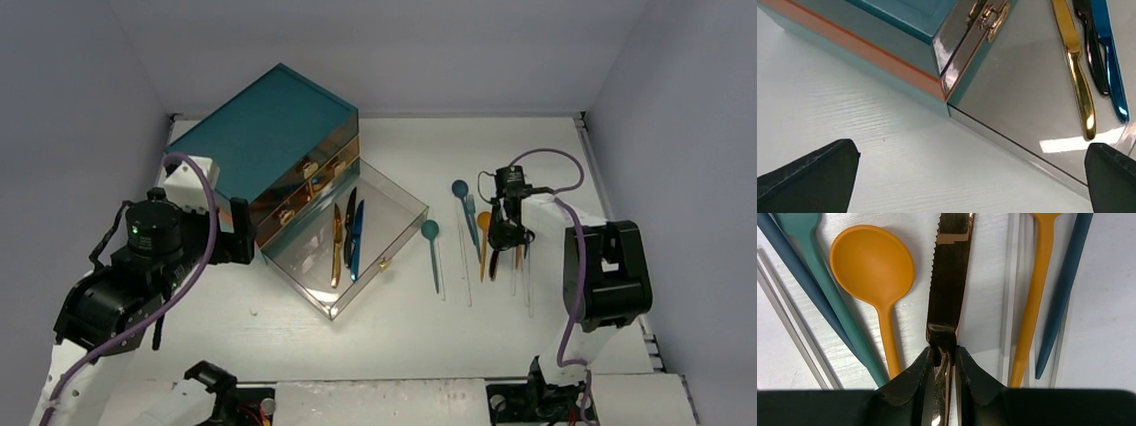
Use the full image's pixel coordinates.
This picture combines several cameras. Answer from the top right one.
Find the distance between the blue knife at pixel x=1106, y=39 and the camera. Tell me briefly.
Around 48.5 cm.

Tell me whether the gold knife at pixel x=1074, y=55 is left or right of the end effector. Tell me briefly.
Should be right.

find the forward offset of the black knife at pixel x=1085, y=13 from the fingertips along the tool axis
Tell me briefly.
About 31.6 cm.

